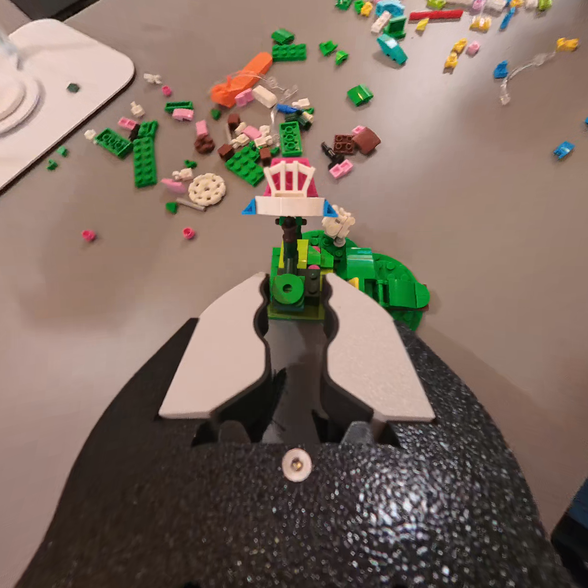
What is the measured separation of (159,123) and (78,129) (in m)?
0.076

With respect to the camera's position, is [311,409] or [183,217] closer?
[311,409]

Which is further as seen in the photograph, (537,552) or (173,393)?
(173,393)

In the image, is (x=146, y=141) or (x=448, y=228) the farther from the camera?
(x=146, y=141)

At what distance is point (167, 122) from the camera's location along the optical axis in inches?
8.55

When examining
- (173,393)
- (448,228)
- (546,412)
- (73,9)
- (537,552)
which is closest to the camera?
(537,552)

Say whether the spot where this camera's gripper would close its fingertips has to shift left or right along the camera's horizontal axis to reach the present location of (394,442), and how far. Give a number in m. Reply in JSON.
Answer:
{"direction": "right", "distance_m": 0.023}

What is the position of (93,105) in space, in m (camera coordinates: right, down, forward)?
(-0.181, -0.171, 0.223)

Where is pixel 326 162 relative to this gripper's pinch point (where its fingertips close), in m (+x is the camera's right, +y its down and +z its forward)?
(0.025, -0.094, 0.050)

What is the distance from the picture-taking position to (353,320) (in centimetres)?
9.4

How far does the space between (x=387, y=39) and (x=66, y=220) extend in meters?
0.311

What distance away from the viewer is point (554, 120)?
192 millimetres

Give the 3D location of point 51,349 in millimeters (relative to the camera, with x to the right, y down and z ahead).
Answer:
(-159, 36, 162)

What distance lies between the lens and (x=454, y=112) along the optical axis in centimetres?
20.1

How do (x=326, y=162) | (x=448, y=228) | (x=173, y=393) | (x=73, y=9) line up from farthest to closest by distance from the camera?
(x=73, y=9) > (x=326, y=162) > (x=448, y=228) > (x=173, y=393)

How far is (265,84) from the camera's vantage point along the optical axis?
22.4cm

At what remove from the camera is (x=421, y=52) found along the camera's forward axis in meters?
0.223

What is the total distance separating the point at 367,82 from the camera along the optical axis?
0.711 ft

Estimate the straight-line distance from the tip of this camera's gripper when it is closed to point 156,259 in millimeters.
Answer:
106

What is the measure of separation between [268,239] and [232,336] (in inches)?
4.19

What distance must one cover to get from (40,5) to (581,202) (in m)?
0.566

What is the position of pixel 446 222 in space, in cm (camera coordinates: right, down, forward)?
(10.7, -5.0, 17.3)

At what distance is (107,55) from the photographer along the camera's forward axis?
0.797ft

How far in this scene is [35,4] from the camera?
0.927 feet

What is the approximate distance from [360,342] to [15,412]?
8.32 inches

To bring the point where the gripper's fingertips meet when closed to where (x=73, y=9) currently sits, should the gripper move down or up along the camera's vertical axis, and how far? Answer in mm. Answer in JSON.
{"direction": "up", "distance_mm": 314}

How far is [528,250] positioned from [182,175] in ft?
0.829
